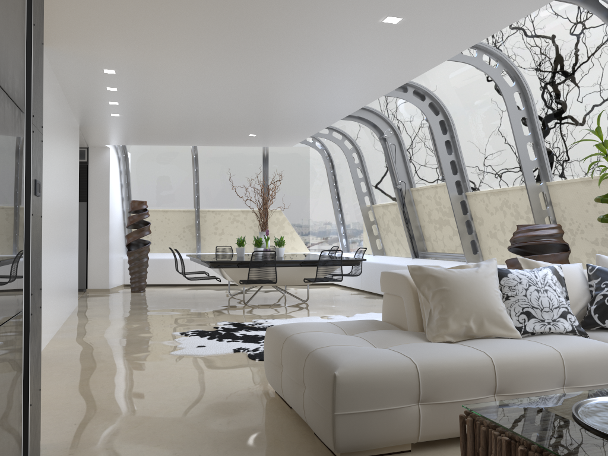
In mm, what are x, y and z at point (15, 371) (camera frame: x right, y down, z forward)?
(-1067, 533, 1949)

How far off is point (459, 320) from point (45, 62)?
4590 millimetres

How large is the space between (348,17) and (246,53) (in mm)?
1263

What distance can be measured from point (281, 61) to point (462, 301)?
3.29 meters

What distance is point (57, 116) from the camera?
609 centimetres

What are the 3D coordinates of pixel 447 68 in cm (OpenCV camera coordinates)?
(181, -200, 660)

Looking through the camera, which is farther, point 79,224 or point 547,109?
point 79,224

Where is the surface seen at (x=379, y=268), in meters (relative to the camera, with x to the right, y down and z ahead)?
(1.38, 0.74, 9.68)

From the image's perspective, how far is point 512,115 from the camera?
5989 mm

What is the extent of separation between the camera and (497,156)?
6813 millimetres

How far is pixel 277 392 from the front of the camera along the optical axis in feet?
11.5

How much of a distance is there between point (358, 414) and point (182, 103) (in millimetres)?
5581

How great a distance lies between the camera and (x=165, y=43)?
4880 mm

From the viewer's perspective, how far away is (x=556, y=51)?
539 cm

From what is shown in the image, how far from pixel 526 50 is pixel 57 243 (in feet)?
18.6

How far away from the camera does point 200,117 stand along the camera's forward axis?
7914 mm

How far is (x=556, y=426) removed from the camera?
1.90 metres

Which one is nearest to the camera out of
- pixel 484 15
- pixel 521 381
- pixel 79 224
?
pixel 521 381

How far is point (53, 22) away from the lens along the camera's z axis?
4.41 metres

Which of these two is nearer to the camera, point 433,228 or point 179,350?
point 179,350

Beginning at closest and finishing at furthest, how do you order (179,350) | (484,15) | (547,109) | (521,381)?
(521,381)
(484,15)
(179,350)
(547,109)

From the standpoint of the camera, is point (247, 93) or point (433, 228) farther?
point (433, 228)

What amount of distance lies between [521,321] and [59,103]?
5519 millimetres
